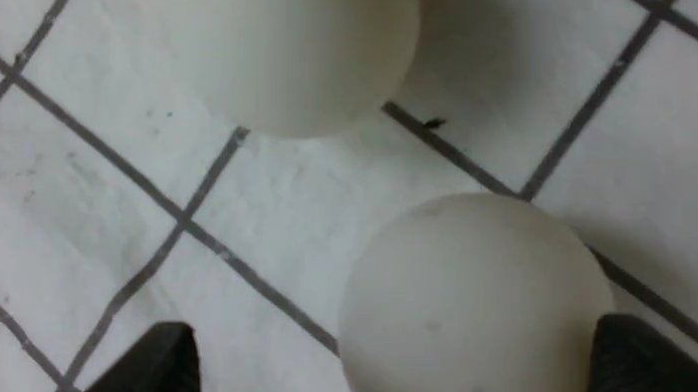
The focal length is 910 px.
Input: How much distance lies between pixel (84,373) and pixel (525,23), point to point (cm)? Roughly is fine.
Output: Roughly 9 centimeters.
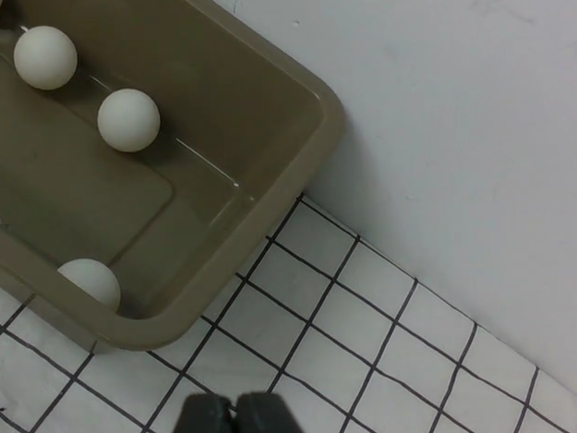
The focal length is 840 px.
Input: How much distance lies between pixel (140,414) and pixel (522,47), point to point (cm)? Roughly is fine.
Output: Roughly 28 centimeters.
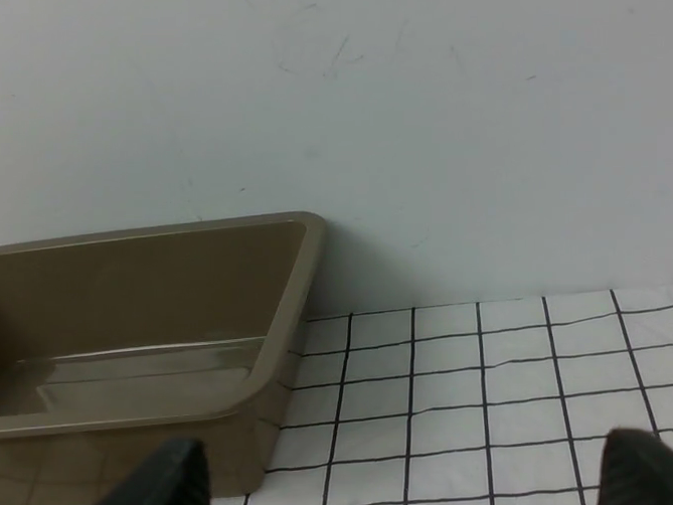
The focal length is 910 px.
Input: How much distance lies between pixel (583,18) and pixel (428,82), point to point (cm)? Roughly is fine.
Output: Roughly 10 centimeters.
